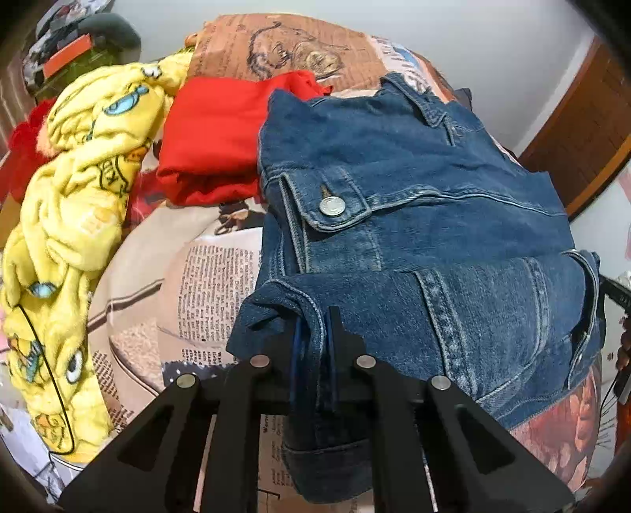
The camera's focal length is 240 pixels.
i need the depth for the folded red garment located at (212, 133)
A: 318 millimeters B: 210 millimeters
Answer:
B: 210 millimeters
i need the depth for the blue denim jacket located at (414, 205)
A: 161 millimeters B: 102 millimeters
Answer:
A: 161 millimeters
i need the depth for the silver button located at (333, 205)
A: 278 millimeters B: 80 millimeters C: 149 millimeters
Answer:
C: 149 millimeters
